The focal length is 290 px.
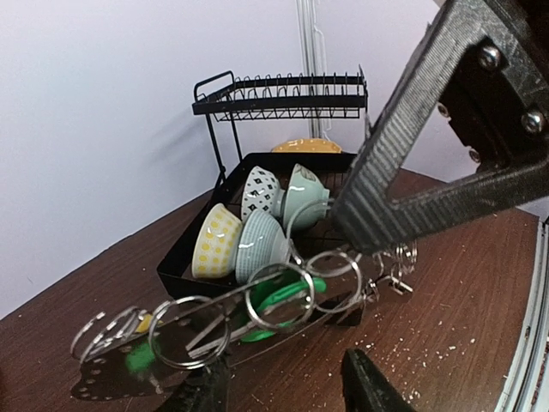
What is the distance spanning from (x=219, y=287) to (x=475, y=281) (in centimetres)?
38.1

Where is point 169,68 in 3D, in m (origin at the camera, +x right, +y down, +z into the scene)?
(-0.240, -0.310, 0.527)

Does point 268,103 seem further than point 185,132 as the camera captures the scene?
No

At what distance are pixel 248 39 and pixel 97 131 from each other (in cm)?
42.4

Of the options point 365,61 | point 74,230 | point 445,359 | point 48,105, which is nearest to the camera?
point 445,359

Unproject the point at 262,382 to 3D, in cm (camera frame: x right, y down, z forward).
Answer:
(-2.5, 19.9, 30.3)

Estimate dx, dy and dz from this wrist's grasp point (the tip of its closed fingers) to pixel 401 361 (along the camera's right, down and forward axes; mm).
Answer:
(143, 126, 206)

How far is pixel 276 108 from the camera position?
1.260 feet

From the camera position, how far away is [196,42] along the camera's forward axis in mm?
544

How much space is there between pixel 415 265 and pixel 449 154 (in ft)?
1.14

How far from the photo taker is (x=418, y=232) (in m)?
0.07

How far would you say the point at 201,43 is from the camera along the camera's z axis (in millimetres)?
554

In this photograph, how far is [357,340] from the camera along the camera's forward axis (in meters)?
0.34

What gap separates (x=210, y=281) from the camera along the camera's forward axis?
413 millimetres

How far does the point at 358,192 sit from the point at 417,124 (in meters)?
0.02

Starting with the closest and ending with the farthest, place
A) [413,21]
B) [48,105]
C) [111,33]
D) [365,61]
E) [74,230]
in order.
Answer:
[48,105]
[111,33]
[74,230]
[413,21]
[365,61]

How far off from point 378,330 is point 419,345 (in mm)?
59

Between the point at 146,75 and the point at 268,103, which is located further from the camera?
the point at 146,75

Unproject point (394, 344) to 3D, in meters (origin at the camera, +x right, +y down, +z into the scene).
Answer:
(0.141, 0.164, 0.322)

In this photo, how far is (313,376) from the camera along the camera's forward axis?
0.997 ft

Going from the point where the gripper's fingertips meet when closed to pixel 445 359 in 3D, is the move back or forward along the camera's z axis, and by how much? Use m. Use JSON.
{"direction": "forward", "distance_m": 0.195}

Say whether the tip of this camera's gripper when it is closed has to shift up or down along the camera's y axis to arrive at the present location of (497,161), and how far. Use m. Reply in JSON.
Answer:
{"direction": "up", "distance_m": 0.070}

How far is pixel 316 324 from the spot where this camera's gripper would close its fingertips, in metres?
0.29

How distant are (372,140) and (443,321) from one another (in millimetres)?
367

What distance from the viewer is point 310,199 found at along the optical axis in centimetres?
45.2

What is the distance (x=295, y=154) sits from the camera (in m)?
0.66

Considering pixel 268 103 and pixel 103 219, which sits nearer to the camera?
pixel 268 103
